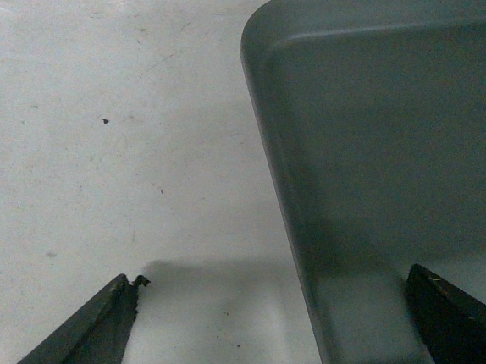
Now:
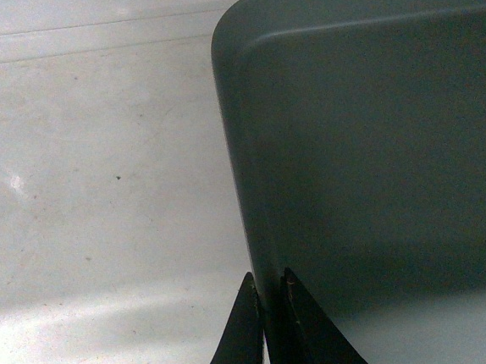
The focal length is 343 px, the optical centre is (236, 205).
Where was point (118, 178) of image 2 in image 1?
[106, 121]
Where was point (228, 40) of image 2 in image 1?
moved
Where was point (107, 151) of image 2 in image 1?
[87, 79]
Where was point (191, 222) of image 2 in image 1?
[229, 195]
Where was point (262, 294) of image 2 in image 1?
on the gripper
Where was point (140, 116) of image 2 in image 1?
[141, 31]
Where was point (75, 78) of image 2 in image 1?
out of view
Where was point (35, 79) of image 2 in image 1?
out of view
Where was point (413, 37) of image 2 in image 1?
out of view
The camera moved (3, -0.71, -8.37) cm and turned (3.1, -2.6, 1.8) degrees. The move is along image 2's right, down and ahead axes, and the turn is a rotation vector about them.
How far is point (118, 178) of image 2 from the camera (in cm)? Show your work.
Same point in image 1: (106, 121)
Lens distortion: small
Without the rotation = (106, 121) rotated by (-3.1, 2.6, -1.8) degrees = (123, 145)
Disparity in y = 145 − 178 = -33 px
Pixels from centre = 145 − 205 = -60 px
Depth = (focal length × move down − pixels from centre × move ahead) / disparity = (343 × (-0.71) − (-60) × (-8.37)) / (-33) = (-243.53 − 502.2) / (-33) = -745.73 / (-33) = 22.6 cm
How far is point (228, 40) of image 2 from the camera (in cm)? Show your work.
Same point in image 1: it moved, so can't triangulate
Depth by eye ≈ 13.9 cm
